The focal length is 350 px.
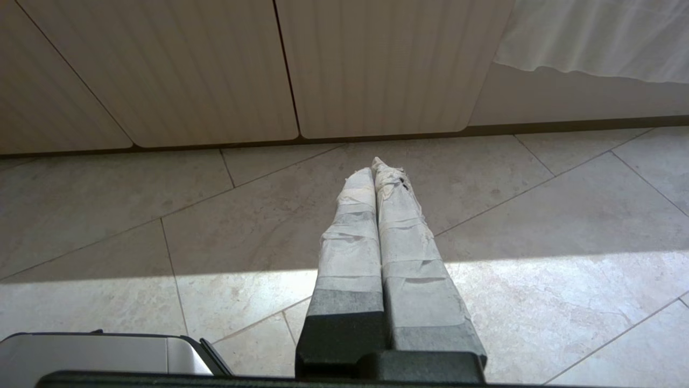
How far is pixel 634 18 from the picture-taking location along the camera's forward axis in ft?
2.119

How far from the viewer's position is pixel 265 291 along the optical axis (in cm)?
72.7

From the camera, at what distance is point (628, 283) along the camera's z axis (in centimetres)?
71.6

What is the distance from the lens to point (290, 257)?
76.8 cm

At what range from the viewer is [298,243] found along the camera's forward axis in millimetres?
785

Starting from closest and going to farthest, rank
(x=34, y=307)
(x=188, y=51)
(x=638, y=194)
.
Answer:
(x=188, y=51), (x=34, y=307), (x=638, y=194)

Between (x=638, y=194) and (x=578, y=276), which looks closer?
(x=578, y=276)

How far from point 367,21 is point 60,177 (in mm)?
874

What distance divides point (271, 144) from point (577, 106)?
77.8 cm

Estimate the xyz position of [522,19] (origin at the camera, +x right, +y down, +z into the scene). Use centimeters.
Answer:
(32.1, -32.0, 63.5)

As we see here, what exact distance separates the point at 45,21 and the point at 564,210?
3.619 ft

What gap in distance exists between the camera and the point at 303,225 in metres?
0.809

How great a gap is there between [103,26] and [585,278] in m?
1.047

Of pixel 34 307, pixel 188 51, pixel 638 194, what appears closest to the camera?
pixel 188 51

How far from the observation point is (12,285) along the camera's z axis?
2.444 ft

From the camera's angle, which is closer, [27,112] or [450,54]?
[450,54]

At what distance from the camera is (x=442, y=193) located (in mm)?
843

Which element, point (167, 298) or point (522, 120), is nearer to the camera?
point (167, 298)

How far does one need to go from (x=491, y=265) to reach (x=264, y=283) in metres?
0.485

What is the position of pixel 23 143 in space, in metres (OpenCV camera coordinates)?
(-0.804, -0.127, 0.854)

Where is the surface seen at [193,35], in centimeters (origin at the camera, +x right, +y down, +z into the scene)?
(-28.1, -28.9, 63.1)

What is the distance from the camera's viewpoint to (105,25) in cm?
60.3

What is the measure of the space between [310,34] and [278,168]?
0.364 meters
